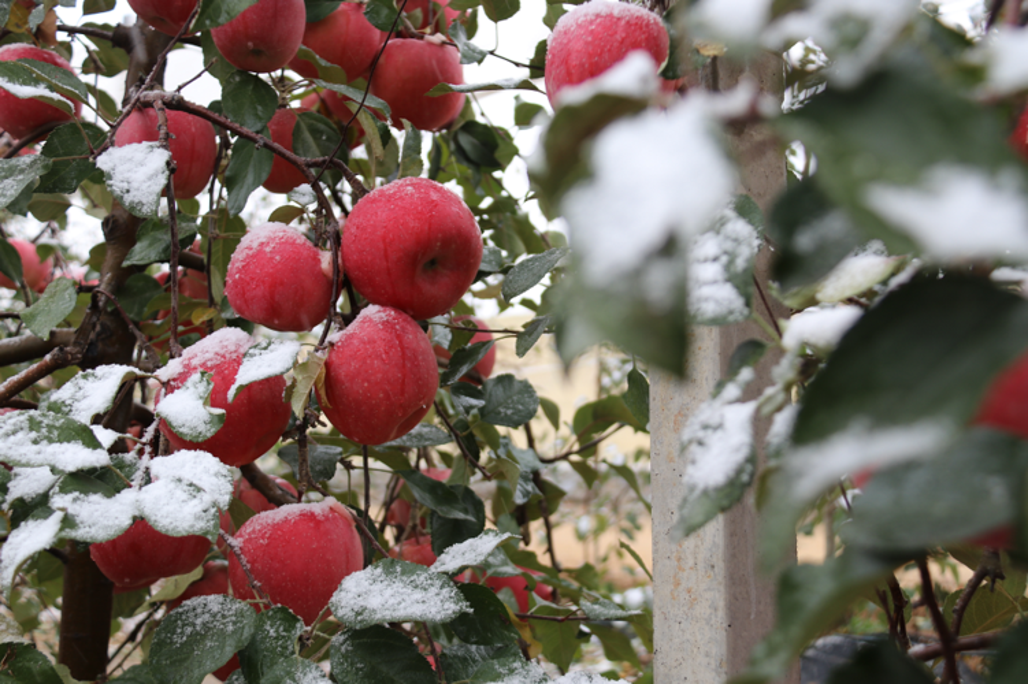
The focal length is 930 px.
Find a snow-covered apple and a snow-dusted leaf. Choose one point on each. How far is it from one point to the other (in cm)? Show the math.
Snow-covered apple: pixel (412, 246), depth ≈ 59.0 cm
Snow-dusted leaf: pixel (396, 595), depth ≈ 47.5 cm
Difference across the image ≈ 19.0 cm
Depth difference = 59.0 - 47.5 = 11.5 cm
Total distance = √(difference across the image² + depth difference²) = √(19.0² + 11.5²) = 22.2 cm
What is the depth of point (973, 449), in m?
0.232
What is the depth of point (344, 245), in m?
0.617
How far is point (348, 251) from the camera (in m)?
0.612
